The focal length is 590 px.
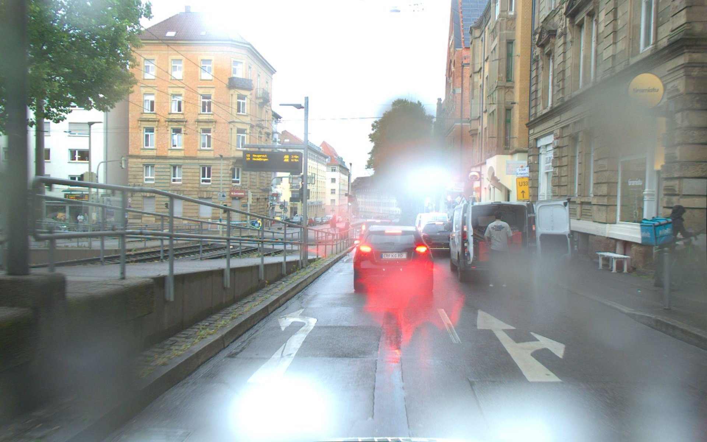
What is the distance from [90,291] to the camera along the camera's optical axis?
5685 mm

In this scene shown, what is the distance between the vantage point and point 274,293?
1152cm

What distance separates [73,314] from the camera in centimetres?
457

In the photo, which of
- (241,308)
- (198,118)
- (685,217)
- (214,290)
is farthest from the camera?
(198,118)

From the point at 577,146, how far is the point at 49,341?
66.9 feet

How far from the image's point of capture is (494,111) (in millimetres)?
33183

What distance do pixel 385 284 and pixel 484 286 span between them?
3046 millimetres

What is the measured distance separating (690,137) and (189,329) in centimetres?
1108

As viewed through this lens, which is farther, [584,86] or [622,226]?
[584,86]

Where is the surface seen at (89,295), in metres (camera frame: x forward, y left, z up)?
(5.28, 2.39, -0.66)

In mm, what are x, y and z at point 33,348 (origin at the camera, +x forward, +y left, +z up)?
(4011, 2200, -846)

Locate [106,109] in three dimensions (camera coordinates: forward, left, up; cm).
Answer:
(2913, 1237, 503)

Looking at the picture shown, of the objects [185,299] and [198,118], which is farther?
[198,118]

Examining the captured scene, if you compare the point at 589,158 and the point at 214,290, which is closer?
the point at 214,290

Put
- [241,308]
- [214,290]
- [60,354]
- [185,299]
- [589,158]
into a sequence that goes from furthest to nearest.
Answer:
1. [589,158]
2. [241,308]
3. [214,290]
4. [185,299]
5. [60,354]

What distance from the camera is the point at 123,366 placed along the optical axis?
18.4ft

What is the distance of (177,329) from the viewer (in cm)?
701

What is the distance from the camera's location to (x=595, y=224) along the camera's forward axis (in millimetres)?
18728

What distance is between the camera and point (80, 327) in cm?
468

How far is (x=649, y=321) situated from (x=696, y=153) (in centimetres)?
569

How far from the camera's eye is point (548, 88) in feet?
84.0

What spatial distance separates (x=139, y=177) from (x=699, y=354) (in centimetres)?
6494

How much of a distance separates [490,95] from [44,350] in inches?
1300
